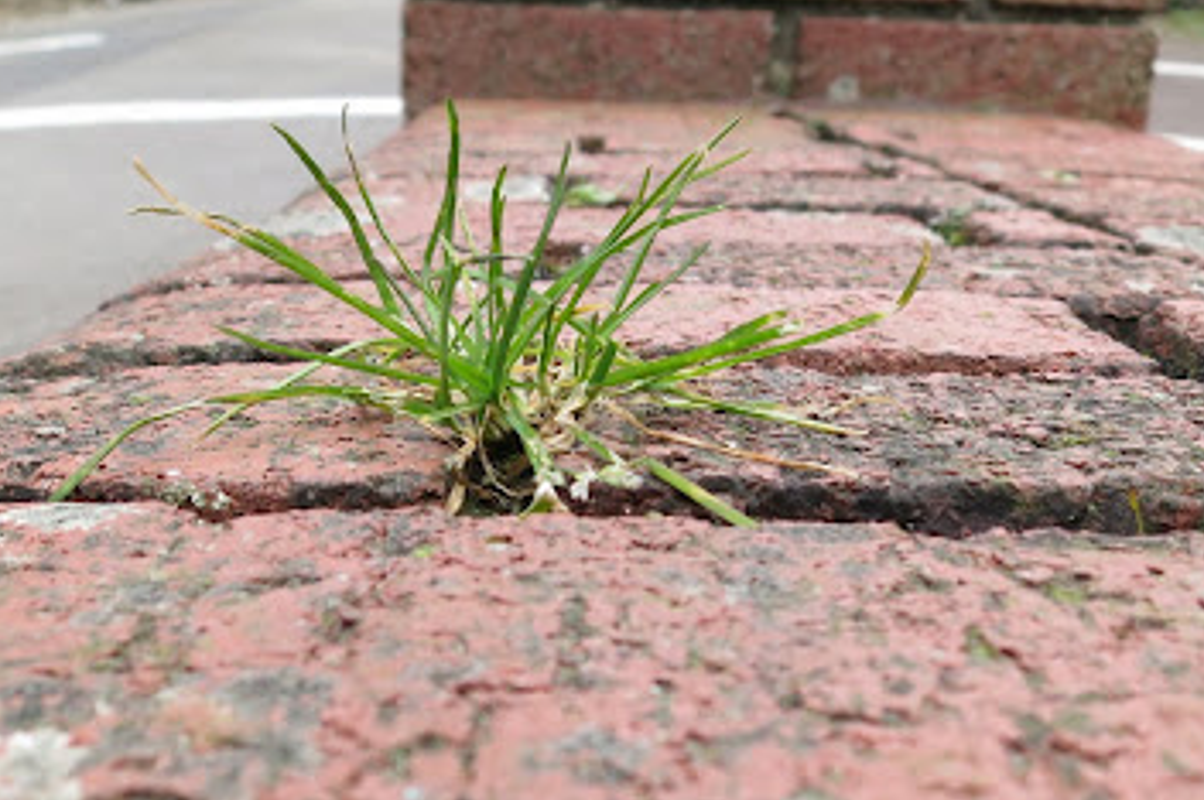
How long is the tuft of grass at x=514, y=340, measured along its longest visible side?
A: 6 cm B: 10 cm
B
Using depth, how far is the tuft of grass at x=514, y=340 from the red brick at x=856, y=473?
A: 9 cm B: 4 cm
B
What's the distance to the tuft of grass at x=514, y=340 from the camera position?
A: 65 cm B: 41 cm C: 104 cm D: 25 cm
D
